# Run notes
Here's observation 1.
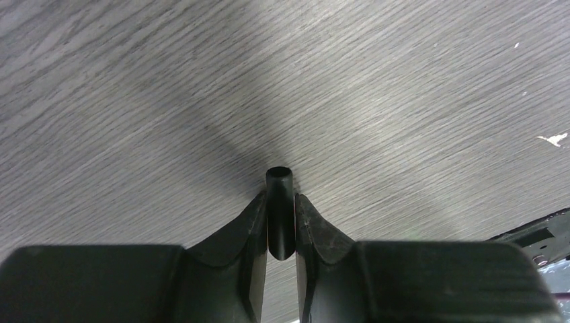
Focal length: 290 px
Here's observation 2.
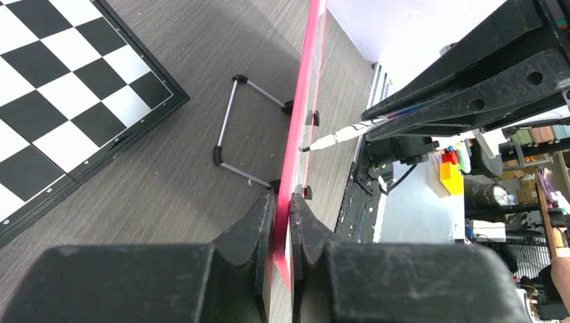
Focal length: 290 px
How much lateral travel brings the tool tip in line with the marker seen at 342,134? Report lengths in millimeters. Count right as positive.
+49
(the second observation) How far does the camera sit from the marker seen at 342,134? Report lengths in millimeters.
231
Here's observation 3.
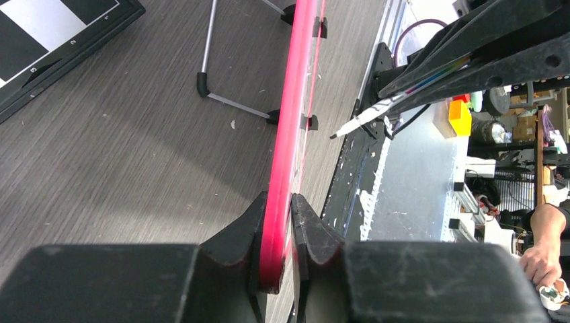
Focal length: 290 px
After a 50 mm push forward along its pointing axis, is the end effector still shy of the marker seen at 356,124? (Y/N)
Y
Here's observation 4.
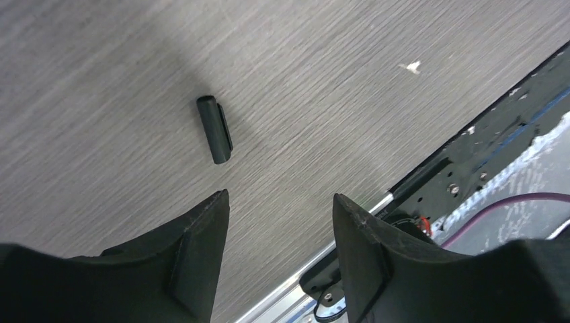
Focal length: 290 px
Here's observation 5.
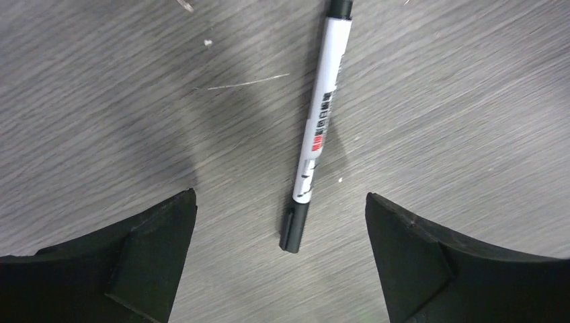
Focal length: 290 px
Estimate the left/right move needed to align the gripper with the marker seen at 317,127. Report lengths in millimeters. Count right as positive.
+18
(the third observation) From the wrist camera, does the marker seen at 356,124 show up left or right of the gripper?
right
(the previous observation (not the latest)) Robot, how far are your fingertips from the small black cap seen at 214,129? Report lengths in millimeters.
61
